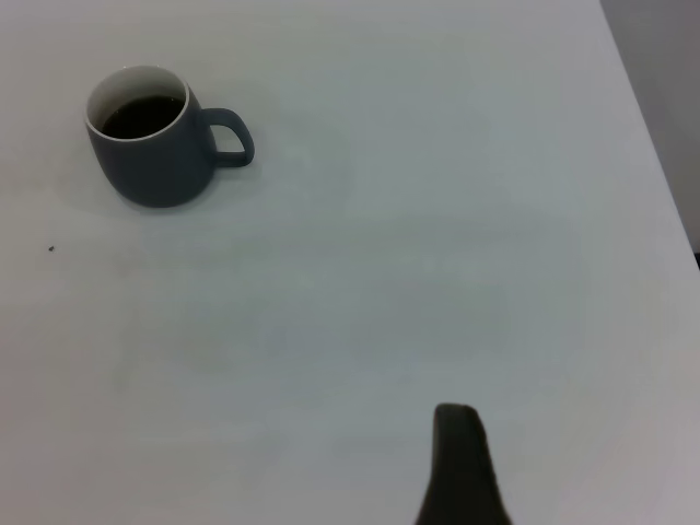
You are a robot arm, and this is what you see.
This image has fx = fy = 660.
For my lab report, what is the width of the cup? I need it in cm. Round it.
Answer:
9
